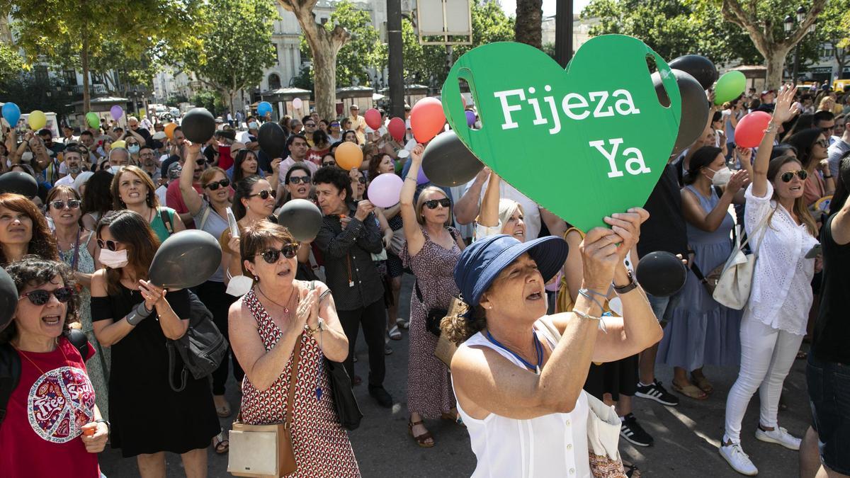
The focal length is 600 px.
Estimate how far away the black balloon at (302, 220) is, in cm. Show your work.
Endpoints: (282, 205), (315, 237)
Physical size ≈ 25.2 cm
Size in the image = √((315 - 282)² + (237 - 205)²) = 46 px
Depth = focal length × physical size / size in the image = 600 × 25.2 / 46 = 328.7 cm
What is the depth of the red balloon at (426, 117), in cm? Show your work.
Endpoints: (426, 96), (426, 143)
Physical size ≈ 35.1 cm
Size in the image = 143 - 96 = 47 px
Depth = focal length × physical size / size in the image = 600 × 35.1 / 47 = 448.1 cm
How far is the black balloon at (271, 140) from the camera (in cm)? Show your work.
Endpoints: (270, 121), (270, 159)
Physical size ≈ 37.4 cm
Size in the image = 159 - 121 = 38 px
Depth = focal length × physical size / size in the image = 600 × 37.4 / 38 = 590.5 cm
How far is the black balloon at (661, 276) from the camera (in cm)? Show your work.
Endpoints: (635, 274), (686, 274)
Physical size ≈ 20.1 cm
Size in the image = 686 - 635 = 51 px
Depth = focal length × physical size / size in the image = 600 × 20.1 / 51 = 236.5 cm
